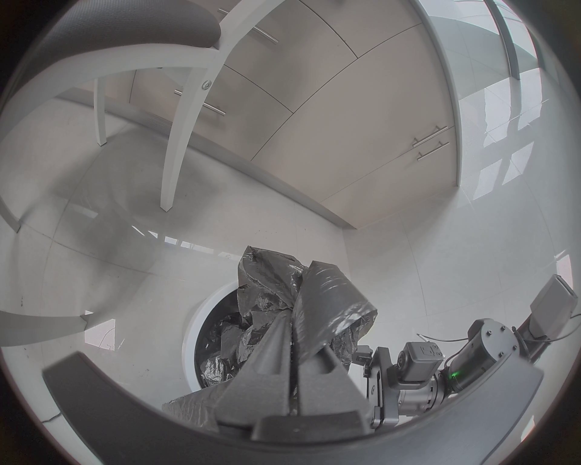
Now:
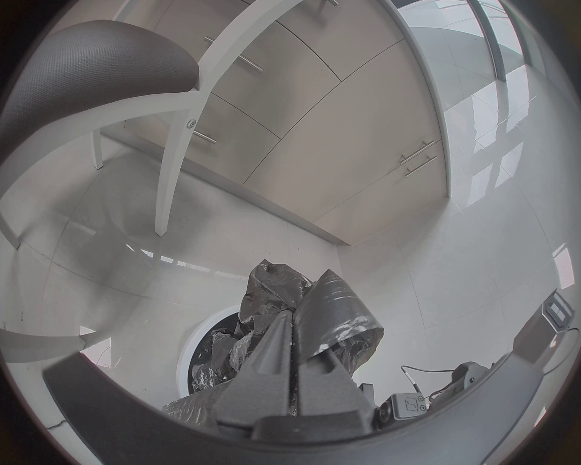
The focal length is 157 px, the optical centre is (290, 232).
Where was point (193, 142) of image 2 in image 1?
[202, 114]
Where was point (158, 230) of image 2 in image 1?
[163, 205]
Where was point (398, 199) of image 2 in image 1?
[407, 183]
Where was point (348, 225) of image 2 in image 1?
[355, 207]
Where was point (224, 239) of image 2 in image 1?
[231, 216]
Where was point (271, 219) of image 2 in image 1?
[278, 198]
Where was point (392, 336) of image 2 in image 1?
[394, 321]
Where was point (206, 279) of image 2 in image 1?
[212, 256]
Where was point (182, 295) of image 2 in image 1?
[188, 271]
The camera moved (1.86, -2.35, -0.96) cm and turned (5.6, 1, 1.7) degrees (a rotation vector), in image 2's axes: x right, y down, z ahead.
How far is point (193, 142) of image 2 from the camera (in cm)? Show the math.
Same point in image 1: (202, 114)
Lens distortion: too large to triangulate
Depth: about 37.7 cm
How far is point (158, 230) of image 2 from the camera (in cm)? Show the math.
Same point in image 1: (163, 205)
Lens distortion: too large to triangulate
Depth: about 35.5 cm
